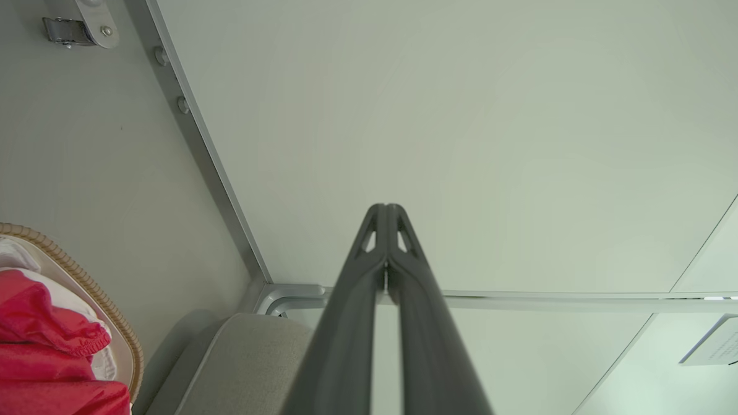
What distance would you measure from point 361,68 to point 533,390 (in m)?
1.379

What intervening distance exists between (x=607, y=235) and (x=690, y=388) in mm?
866

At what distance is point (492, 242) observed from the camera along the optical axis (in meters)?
0.741

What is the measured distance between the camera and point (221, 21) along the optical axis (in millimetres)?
503

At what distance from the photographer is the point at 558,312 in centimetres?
87.7

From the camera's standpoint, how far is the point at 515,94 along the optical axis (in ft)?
1.693

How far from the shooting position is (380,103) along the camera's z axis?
0.561m

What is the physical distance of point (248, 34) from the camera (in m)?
0.513

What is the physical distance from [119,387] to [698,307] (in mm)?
1263

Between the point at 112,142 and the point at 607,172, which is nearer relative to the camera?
the point at 112,142

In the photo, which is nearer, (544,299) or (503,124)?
(503,124)

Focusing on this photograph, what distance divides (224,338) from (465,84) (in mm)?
684

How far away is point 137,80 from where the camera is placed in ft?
1.820

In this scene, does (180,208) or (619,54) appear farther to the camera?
(180,208)

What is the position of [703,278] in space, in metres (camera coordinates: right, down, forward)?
(0.865, 0.185, 0.712)

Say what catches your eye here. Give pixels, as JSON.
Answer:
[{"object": "clothing", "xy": [37, 362]}]

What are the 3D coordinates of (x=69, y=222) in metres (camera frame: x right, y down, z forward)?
(-0.453, 0.023, 0.446)

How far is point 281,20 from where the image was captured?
0.492 meters
